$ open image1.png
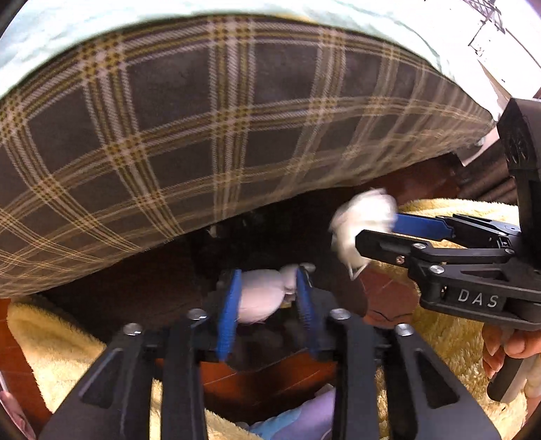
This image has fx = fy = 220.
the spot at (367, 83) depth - 74 millimetres
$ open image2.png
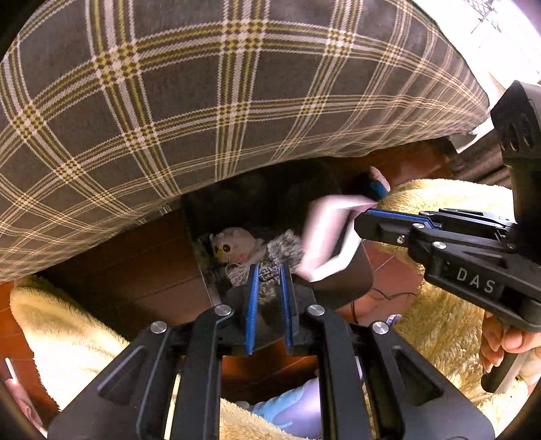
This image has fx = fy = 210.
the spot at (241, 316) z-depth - 78 millimetres
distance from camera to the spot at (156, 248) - 368 millimetres
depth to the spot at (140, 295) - 335 millimetres
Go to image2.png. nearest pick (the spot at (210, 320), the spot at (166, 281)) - the spot at (210, 320)
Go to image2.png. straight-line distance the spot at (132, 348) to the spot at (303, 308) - 70 millimetres
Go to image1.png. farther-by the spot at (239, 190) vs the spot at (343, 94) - 30 millimetres
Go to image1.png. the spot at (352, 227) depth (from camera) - 143 millimetres
